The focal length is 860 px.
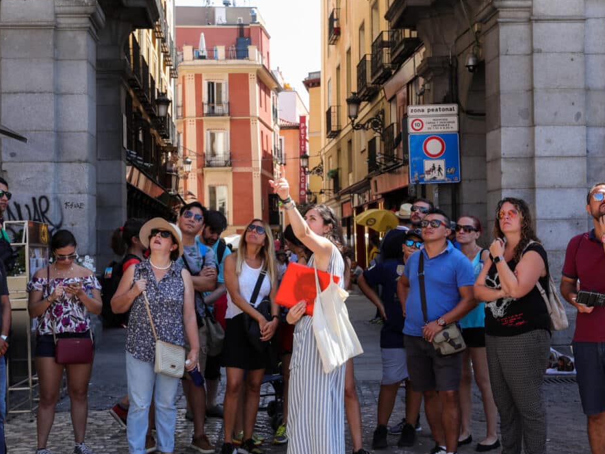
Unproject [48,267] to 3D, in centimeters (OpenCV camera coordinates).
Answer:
(-206, 33, 703)

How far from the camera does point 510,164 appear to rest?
12030 mm

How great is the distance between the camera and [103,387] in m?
9.71

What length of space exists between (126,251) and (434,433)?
3.07 meters

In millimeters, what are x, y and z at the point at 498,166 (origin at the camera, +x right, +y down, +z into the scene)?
(2746, -853, 12123)

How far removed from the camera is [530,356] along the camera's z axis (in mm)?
5796

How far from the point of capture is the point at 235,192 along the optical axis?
58418mm

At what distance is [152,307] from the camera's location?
20.9 ft

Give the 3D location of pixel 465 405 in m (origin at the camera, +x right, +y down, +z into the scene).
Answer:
(1.32, 1.45, 7.05)

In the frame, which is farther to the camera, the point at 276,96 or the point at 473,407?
the point at 276,96

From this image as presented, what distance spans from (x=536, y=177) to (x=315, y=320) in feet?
23.3

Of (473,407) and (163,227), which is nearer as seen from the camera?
(163,227)

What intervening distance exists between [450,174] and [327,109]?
2445 cm

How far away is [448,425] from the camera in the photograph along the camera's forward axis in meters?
6.34

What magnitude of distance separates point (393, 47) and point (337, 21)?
45.6ft

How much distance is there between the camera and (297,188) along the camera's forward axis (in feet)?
237

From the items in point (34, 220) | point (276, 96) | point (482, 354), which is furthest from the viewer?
point (276, 96)

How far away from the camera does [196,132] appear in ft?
189

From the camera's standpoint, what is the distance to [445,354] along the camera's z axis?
6329mm

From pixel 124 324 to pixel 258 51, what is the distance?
180 ft

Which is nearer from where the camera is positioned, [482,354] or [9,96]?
[482,354]

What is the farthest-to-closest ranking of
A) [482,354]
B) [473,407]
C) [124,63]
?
1. [124,63]
2. [473,407]
3. [482,354]

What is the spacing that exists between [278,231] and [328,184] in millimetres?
8370
